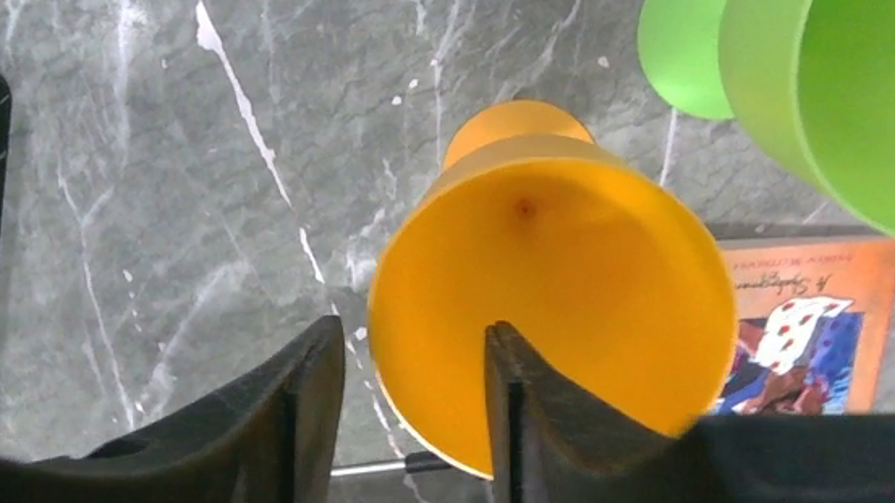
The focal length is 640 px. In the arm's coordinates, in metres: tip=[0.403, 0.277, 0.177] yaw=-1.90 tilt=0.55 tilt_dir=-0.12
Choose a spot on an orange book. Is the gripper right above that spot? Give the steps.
Orange book: pixel (813, 296)
Where the gripper would land: (477, 178)
Error right in the image ≈ 0.159 m
Error up in the image ≈ -0.052 m
Image right, in the arm's axes = (cos(yaw), sin(yaw)) = (cos(-1.90), sin(-1.90)) = (-0.323, -0.946)
Image up, in the arm's axes = (-sin(yaw), cos(yaw)) = (0.946, -0.323)
Move = error right * image right + error up * image up = 0.159 * (-0.323, -0.946) + (-0.052) * (0.946, -0.323) = (-0.101, -0.134) m
New position = tip + move = (0.403, 0.277) + (-0.101, -0.134) = (0.302, 0.143) m
Distance to move = sqrt((-0.101)^2 + (-0.134)^2) = 0.168 m
Lined up (within 0.02 m)? 0.168 >= 0.02, so no
